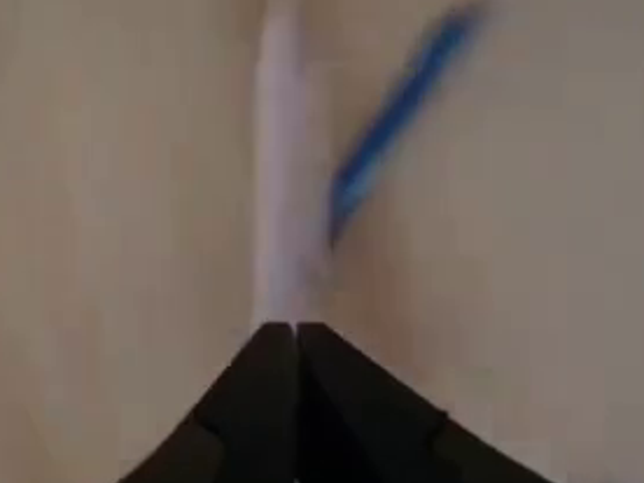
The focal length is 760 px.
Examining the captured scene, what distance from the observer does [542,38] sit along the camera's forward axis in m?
0.205

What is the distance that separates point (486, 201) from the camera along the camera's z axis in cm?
20.4

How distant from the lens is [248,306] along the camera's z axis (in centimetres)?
20.1

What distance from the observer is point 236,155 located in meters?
0.201

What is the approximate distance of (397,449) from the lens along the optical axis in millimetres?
70

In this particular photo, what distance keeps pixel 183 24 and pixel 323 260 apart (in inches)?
2.89

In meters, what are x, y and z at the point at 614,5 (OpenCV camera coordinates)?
(0.076, -0.062, 0.206)

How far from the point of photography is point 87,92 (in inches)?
7.81

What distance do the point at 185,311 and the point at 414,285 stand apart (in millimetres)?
61

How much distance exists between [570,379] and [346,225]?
7.1 centimetres

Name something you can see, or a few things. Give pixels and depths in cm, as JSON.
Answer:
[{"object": "pale stick", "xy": [281, 283], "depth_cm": 20.1}, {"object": "table", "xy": [605, 274], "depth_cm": 20.6}]

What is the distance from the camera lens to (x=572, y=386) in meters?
0.206

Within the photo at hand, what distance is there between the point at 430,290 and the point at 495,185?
0.106 ft

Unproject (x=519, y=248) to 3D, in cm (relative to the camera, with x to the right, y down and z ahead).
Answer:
(5.1, 0.2, 20.5)

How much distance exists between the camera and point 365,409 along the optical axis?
0.078m
